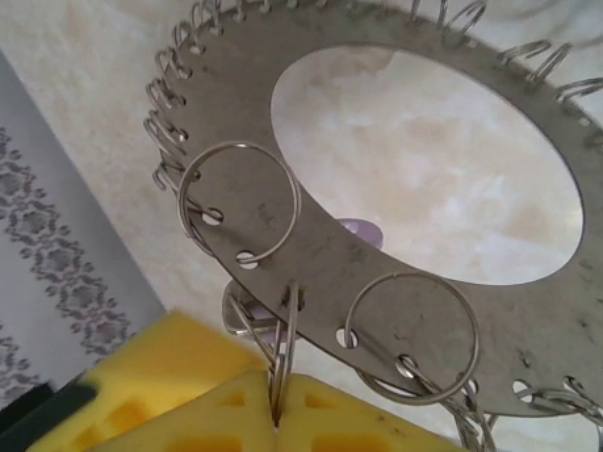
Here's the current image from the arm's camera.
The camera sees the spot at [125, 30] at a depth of 39.8 cm.
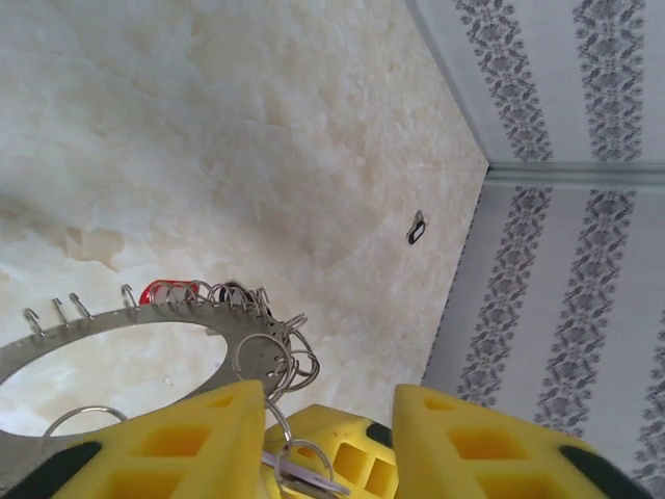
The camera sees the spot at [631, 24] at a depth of 48.7 cm.
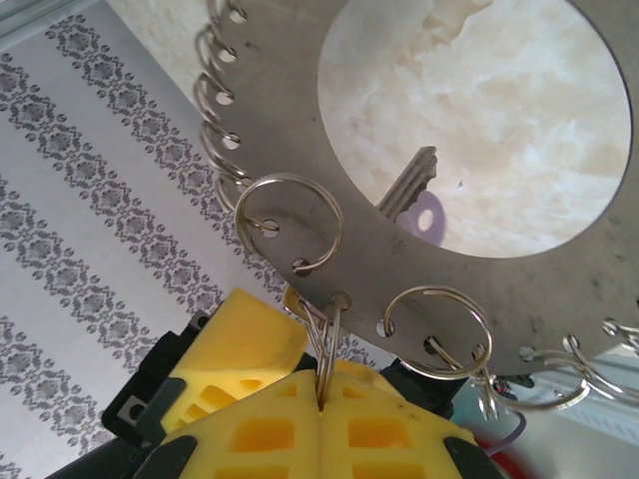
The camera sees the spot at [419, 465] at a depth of 5.7 cm.
